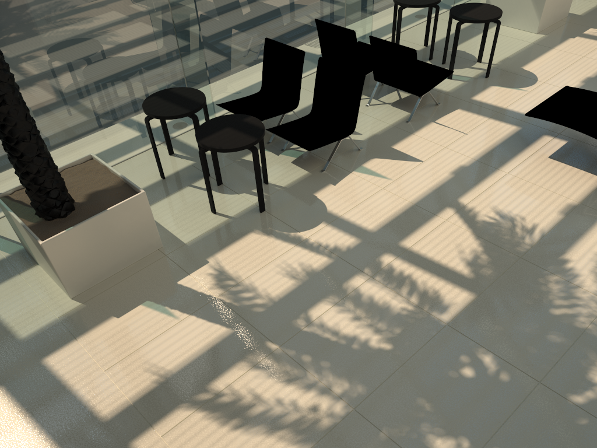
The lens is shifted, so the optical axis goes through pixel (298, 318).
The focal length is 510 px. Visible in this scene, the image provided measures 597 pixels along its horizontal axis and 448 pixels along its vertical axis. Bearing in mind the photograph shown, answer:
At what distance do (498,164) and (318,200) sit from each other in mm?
2113

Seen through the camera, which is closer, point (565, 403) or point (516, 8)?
point (565, 403)

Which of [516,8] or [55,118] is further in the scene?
[516,8]

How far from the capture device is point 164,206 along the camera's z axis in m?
5.50

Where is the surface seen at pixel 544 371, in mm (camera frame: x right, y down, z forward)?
(1855, 401, 3828)

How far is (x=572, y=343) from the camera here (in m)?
3.99

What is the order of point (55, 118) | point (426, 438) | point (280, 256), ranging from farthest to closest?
point (55, 118) → point (280, 256) → point (426, 438)

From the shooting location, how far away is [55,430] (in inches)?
146

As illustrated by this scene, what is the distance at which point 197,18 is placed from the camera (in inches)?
211

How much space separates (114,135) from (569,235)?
5024mm

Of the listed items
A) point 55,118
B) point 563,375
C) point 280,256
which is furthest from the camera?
point 55,118

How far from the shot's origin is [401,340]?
13.4 ft

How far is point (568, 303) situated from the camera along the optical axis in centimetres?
428

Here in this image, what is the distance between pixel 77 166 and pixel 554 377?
464cm

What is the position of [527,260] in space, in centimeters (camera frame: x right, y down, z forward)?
(209, -53, 465)

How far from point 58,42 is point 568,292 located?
5.34 m

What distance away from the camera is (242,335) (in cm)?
422

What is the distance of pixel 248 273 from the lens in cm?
472

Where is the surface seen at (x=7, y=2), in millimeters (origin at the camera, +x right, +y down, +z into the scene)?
(-2606, -2832, 4557)

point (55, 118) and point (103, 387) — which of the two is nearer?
point (103, 387)

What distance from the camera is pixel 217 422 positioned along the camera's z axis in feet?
12.1

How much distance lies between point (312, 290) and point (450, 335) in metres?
1.25

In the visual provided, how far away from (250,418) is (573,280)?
3045 millimetres
